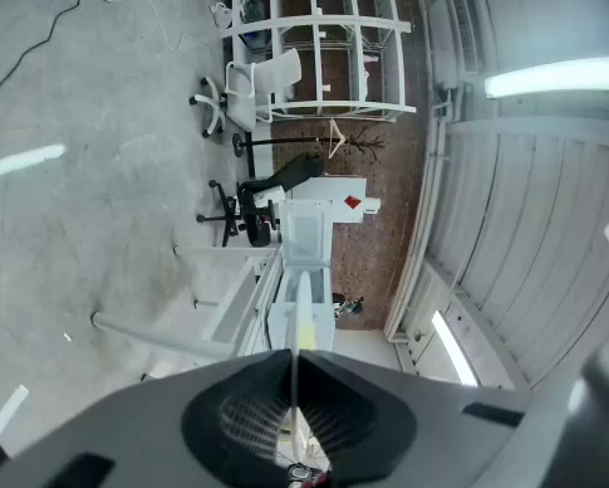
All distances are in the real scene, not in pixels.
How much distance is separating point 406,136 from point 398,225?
3.929ft

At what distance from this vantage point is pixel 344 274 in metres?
2.94

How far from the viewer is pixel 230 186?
1825 mm

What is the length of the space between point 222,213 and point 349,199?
4.163 ft

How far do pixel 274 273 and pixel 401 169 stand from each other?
7.644ft

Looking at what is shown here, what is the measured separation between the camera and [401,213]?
2517 mm

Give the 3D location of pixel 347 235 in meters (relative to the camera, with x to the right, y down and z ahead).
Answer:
(0.609, -0.120, 2.686)

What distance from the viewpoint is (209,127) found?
4.138 ft

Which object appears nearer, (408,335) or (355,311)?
(355,311)

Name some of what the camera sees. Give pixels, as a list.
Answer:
- plate (301, 315)

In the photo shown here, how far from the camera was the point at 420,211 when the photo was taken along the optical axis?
2349 millimetres

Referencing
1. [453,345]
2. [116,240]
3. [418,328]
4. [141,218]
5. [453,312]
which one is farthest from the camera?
[418,328]

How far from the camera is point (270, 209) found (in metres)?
1.30

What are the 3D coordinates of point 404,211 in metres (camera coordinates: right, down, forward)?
(1.405, -0.459, 2.508)

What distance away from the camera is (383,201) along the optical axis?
2474mm

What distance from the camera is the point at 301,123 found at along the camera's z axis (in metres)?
2.12

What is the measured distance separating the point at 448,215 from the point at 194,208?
2867 mm

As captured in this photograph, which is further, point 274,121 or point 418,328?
point 418,328
